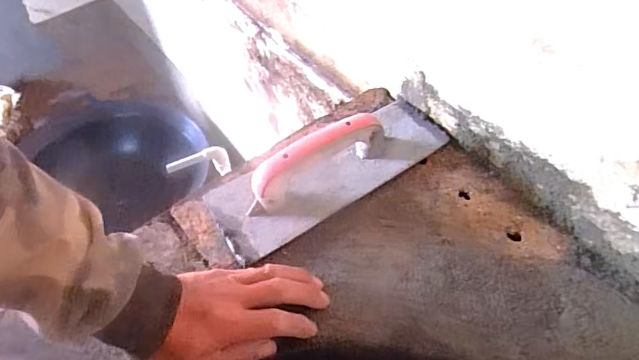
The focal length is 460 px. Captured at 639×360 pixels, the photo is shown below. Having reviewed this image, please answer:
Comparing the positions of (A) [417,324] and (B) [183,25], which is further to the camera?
(B) [183,25]

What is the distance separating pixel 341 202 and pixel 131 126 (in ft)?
4.425

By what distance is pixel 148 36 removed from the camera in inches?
74.88

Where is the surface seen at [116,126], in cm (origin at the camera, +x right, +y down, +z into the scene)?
(-71.8, -18.9, 162.9)

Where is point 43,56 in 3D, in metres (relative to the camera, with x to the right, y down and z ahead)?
(-1.217, -0.543, 2.033)

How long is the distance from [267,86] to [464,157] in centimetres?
56.9

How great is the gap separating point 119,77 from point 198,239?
1.845 meters

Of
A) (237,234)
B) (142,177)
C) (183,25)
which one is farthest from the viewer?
(142,177)

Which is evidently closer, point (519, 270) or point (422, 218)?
point (519, 270)

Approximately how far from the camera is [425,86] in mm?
554

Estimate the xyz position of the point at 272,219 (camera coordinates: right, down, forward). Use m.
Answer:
(-0.051, 0.043, 0.498)

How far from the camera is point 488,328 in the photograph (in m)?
0.417

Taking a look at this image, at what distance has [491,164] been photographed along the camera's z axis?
520 millimetres

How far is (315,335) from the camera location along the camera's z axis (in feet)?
1.380

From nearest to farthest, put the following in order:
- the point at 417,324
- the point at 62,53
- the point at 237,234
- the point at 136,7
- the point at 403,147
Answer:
the point at 417,324 → the point at 237,234 → the point at 403,147 → the point at 136,7 → the point at 62,53

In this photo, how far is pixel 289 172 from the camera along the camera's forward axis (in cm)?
47.6

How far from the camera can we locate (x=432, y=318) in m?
0.429

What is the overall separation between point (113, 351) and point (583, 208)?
0.464 meters

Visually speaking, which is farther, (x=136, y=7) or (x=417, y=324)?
(x=136, y=7)

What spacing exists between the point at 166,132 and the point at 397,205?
1.317 meters

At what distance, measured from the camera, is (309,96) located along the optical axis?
854mm

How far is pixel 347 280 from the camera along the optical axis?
0.457 metres

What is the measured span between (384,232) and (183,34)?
115.4cm
